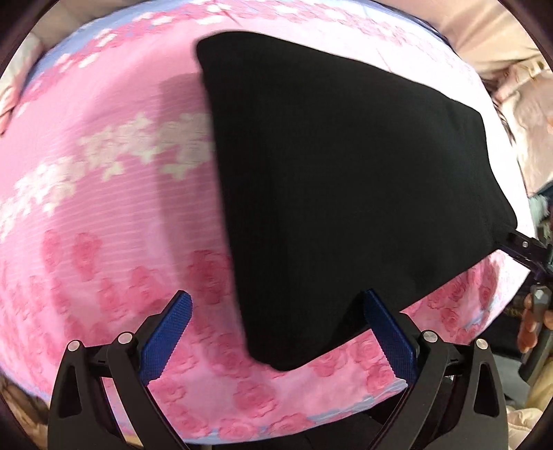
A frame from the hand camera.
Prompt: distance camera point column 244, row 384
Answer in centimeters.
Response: roughly 12.0 centimeters

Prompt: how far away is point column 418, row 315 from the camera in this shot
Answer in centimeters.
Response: roughly 15.2 centimeters

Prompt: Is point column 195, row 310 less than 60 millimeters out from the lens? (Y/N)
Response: N

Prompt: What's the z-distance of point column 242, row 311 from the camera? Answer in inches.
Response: roughly 5.2 inches

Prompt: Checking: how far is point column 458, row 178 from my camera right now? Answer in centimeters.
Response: roughly 15.5 centimeters

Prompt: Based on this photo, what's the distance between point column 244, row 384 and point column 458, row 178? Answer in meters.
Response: roughly 0.264 meters

